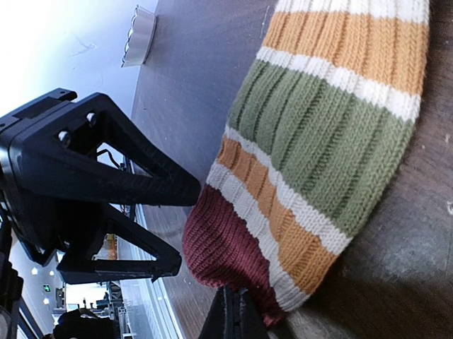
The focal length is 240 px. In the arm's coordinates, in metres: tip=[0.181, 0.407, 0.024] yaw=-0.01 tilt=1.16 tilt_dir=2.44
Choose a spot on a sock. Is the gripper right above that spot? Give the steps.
Sock: at (324, 112)
Spot straight below the gripper: (255, 291)
Error right in the picture: about 0.049 m
Error up in the picture: about 0.062 m
Picture right, in the arm's axes = (cos(yaw), sin(yaw)) = (cos(-0.01), sin(-0.01)) = (1.000, -0.010)
Picture up, in the arm's axes = (-sin(yaw), cos(yaw)) = (0.010, 1.000)
Move = error right * picture right + error up * picture up = 0.049 * (1.000, -0.010) + 0.062 * (0.010, 1.000) = (0.050, 0.062) m
New position = tip + move = (0.181, 0.407) + (0.050, 0.062) = (0.231, 0.469) m
Distance to move = sqrt(0.050^2 + 0.062^2) = 0.080 m
Lined up (within 0.02 m)? 0.080 >= 0.02, so no
